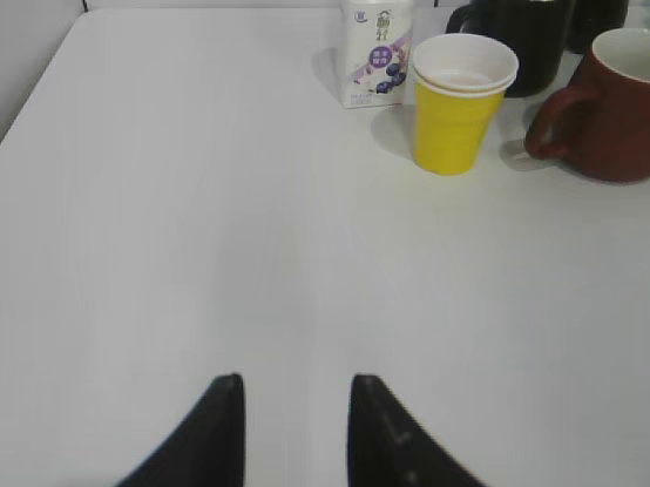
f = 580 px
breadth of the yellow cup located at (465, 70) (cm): 5.8
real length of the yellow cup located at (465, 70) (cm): 9.8
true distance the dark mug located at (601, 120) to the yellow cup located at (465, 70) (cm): 10.1
